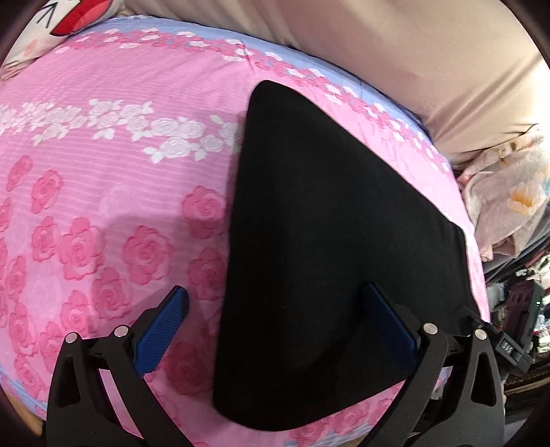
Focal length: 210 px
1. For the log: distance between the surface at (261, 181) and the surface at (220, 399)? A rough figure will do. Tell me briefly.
Measured point to point, the surface at (261, 181) and the surface at (220, 399) are 13 centimeters apart.
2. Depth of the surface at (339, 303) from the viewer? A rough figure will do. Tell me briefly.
Relative to the camera, the surface at (339, 303) sits at a depth of 11 centimeters.
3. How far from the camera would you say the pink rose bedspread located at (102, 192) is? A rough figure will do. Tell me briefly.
Measured from the camera, the pink rose bedspread located at (102, 192) is 11 centimeters away.
